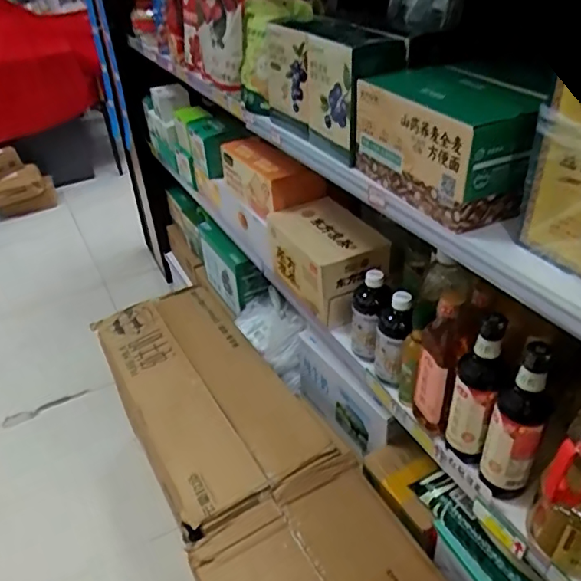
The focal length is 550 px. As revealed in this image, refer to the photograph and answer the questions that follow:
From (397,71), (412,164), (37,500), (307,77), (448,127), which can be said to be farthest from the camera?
(37,500)

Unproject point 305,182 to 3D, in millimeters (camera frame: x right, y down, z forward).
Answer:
(31, -223, 1129)

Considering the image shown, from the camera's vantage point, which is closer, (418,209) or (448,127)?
(448,127)

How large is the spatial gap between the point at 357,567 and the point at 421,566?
102 mm

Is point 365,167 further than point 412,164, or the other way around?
point 365,167

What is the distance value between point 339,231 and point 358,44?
0.404 m

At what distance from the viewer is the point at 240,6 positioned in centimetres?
102.7

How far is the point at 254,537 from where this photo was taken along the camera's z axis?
902mm

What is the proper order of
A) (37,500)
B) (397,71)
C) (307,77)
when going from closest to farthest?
(397,71) → (307,77) → (37,500)

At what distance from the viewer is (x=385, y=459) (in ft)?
3.456

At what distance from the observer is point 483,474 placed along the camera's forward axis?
75.9cm

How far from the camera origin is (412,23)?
888 mm

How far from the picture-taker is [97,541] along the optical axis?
1477mm

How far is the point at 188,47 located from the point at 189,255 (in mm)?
858

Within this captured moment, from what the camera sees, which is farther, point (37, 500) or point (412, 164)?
point (37, 500)

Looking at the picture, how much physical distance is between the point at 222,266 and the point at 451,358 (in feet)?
3.297

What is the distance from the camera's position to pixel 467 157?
0.608 m

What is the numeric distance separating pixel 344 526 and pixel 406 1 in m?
0.883

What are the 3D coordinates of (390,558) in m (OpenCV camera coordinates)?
(0.160, 0.429, 0.878)

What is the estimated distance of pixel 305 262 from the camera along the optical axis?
109.5 centimetres

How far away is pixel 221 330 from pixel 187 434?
0.964 feet

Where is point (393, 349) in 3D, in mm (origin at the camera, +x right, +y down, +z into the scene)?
(169, 98, 901)

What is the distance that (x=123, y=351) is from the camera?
1291mm
